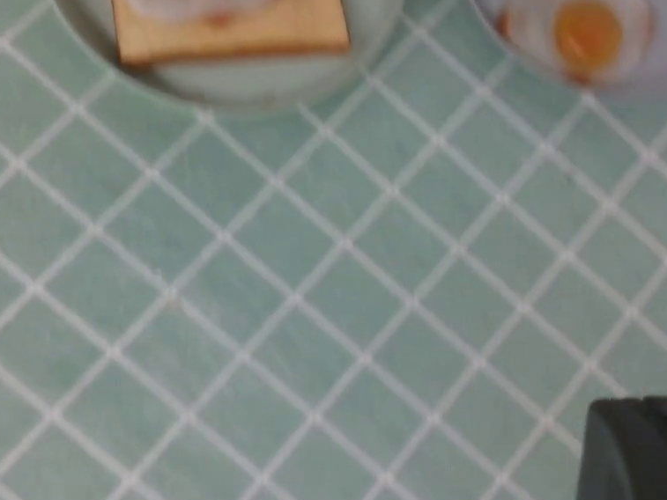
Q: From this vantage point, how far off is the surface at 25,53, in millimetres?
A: ~400 mm
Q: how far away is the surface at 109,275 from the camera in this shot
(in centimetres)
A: ~39.1 cm
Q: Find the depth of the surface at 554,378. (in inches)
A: ~17.0 in
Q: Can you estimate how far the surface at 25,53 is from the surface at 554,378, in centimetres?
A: ~32.1 cm
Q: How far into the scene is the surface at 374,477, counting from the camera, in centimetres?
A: ~40.1 cm
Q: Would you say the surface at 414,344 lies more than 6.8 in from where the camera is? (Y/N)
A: Y
